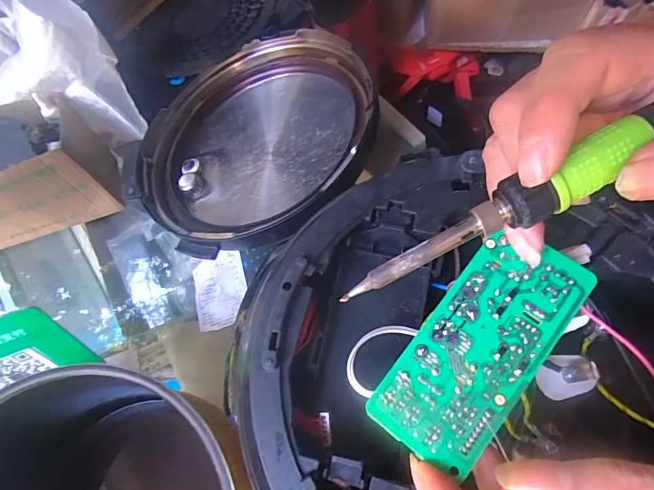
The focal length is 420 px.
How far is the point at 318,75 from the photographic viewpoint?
48.6 centimetres

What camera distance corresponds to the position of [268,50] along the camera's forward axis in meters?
0.501

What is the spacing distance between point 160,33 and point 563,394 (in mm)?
572

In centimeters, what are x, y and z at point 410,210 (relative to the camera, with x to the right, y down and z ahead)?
(4.7, -1.9, 23.1)

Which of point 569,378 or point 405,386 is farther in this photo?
point 569,378

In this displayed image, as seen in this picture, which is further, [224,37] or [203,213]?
[224,37]

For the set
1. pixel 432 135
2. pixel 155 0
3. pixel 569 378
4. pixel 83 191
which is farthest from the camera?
pixel 432 135

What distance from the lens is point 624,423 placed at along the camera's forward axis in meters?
0.214

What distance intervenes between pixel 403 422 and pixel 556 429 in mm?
110

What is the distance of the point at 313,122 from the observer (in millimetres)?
464

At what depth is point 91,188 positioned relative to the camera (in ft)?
1.551

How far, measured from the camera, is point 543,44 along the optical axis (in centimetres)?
101.0

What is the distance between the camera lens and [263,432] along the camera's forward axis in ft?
0.636

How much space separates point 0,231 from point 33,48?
0.701ft

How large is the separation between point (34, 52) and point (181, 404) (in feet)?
1.525

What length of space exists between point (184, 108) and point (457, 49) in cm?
82.3

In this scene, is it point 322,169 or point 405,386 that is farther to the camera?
point 322,169

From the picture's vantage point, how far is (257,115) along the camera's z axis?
0.503 m

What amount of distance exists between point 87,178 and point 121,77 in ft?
0.399

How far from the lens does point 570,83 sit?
0.139 meters

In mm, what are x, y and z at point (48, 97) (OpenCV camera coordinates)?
(-294, -155, 453)

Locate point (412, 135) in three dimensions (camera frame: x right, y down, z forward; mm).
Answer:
(110, -141, 535)

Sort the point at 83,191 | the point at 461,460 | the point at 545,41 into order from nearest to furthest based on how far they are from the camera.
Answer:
the point at 461,460
the point at 83,191
the point at 545,41
